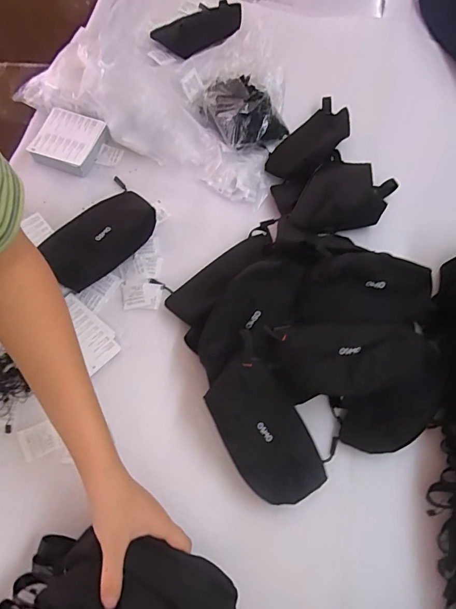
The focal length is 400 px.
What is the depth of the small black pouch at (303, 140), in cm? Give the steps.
Edges: (345, 107), (277, 177)
Physical size ≈ 17.1 cm
Size in pixels = √((345 − 277)² + (177 − 107)²) = 98 px
Distance from the camera = focal length × physical size ÷ size in pixels = 400 × 17.1 ÷ 98 = 69.8 cm
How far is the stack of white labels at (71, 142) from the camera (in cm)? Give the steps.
Edges: (38, 131), (98, 153)
Physical size ≈ 10.6 cm
Size in pixels = √((98 − 38)² + (153 − 131)²) = 64 px
Distance from the camera = focal length × physical size ÷ size in pixels = 400 × 10.6 ÷ 64 = 66.2 cm
